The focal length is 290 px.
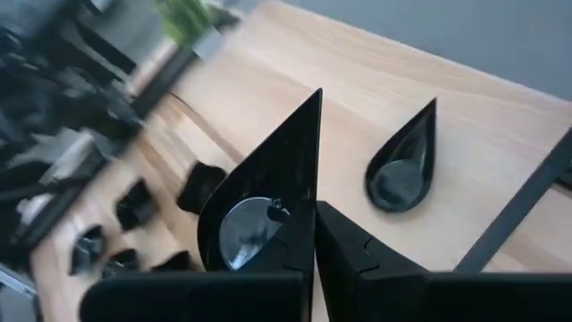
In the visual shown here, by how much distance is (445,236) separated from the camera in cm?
21.7

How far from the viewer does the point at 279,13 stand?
41.4cm

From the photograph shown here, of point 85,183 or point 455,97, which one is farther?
point 85,183

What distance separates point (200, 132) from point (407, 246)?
486 millimetres

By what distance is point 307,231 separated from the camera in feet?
0.257

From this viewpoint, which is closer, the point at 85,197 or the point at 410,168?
the point at 410,168

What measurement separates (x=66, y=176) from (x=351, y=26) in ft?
2.359

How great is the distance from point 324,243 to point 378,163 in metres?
0.175

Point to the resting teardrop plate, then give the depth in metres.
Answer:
(404, 165), 0.230 metres

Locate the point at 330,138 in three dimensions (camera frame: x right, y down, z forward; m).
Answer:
(0.050, -0.026, 0.294)

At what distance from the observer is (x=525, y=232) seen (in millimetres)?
198

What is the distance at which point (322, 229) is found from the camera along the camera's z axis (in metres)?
0.085

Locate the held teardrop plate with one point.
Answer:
(260,215)

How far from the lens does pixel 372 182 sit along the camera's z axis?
24.3 centimetres

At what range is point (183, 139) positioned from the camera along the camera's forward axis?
622 millimetres

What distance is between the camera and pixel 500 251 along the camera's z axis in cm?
19.9

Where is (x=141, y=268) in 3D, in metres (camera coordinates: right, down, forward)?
(-0.257, 0.193, 0.529)

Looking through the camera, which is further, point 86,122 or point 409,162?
point 86,122

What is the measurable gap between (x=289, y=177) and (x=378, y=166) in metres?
0.149
